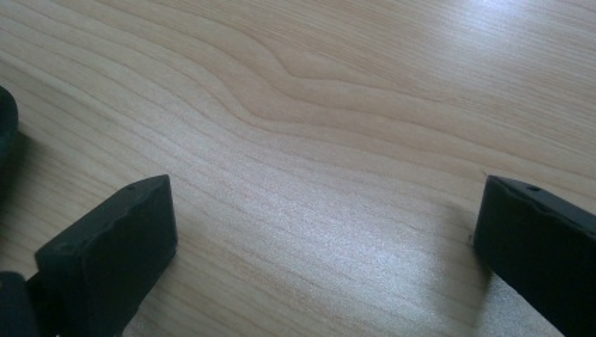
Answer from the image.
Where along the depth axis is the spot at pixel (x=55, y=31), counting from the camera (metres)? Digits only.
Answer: 0.143
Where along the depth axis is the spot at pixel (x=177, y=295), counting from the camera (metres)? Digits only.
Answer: 0.092
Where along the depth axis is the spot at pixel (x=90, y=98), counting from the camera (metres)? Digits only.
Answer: 0.125
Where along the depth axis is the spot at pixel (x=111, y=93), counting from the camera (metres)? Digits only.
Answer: 0.126
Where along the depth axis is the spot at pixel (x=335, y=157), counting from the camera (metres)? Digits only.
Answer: 0.112
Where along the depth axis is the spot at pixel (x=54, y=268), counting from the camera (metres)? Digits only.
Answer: 0.052
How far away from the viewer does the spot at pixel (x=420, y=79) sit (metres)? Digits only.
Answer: 0.128
